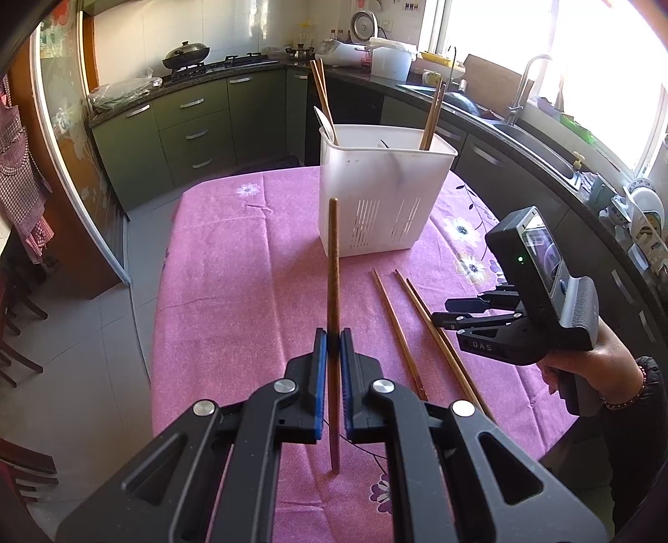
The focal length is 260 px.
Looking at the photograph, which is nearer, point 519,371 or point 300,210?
point 519,371

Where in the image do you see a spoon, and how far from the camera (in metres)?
(325, 123), 0.214 metres

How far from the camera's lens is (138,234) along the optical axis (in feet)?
4.225

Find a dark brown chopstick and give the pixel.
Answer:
[333, 267]

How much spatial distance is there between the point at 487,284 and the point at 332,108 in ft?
4.019

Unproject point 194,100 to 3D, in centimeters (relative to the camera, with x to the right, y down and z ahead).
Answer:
(-80.3, -101.1, 109.1)

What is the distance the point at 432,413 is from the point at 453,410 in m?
0.010

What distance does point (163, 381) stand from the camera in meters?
0.212

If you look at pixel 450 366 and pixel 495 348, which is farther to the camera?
pixel 450 366

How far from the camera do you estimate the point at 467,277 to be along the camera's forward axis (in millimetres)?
331

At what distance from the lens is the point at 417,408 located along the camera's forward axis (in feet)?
0.221

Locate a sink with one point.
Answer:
[538, 138]

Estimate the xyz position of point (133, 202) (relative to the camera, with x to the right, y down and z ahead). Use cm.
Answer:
(-132.3, -47.3, 129.0)

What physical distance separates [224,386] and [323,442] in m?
0.110

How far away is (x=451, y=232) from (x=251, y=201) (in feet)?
1.087

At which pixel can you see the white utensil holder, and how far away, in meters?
[379, 200], 0.263 meters

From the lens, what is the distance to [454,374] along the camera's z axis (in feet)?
0.802

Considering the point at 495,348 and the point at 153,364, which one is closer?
the point at 495,348

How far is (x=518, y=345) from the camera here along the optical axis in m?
0.148

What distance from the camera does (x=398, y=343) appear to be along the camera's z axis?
266 millimetres

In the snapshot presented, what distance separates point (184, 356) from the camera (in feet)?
0.767
